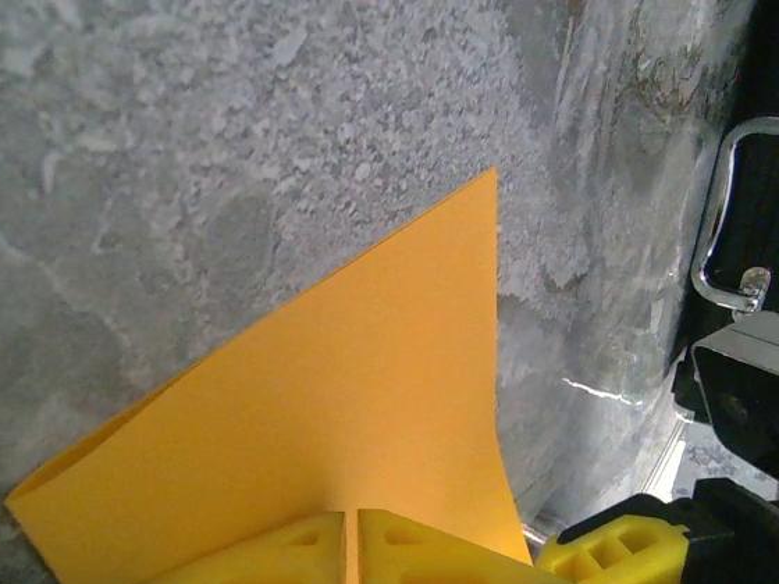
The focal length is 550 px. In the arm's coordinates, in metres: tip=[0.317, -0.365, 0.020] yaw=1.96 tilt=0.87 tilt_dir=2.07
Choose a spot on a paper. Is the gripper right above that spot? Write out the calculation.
Paper: at (351, 402)
Going straight down, the gripper lands at: (327, 527)
Gap right in the image ≈ 0.004 m
Gap up in the image ≈ 0.023 m
Image right, in the arm's axes = (cos(yaw), sin(yaw)) = (cos(1.96), sin(1.96)) = (-0.379, 0.925)
Image up, in the arm's axes = (-sin(yaw), cos(yaw)) = (-0.925, -0.379)
Move = gap right · image right + gap up · image up = 0.004 · (-0.379, 0.925) + 0.023 · (-0.925, -0.379) = (-0.023, -0.005) m
Target = tip + move = (0.317, -0.365) + (-0.023, -0.005) = (0.294, -0.370) m
Length of the move = √((-0.023)² + (-0.005)²) = 0.024 m
Lined up (within 0.02 m)? 0.024 ≥ 0.02, so no
